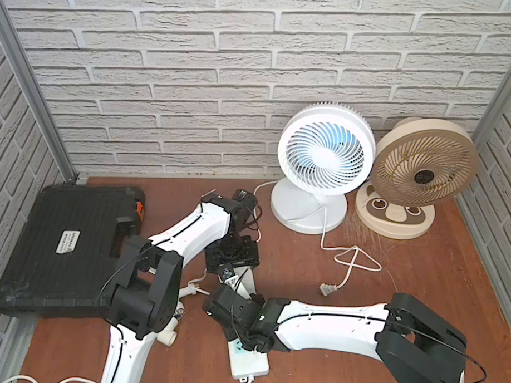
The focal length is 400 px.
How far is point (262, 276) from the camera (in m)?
1.003
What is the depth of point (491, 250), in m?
1.105
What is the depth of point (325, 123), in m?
0.872
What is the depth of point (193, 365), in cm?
87.3
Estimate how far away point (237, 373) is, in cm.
83.3
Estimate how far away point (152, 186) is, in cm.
122.2
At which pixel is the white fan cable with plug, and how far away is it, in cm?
(353, 258), 92.6 cm
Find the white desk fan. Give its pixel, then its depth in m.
(325, 151), 0.905 m
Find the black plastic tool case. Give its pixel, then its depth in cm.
(73, 243), 98.2 cm
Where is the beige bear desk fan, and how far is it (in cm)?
(419, 164), 91.9 cm
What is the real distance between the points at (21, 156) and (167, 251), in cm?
63.0
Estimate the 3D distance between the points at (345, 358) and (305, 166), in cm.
44.3
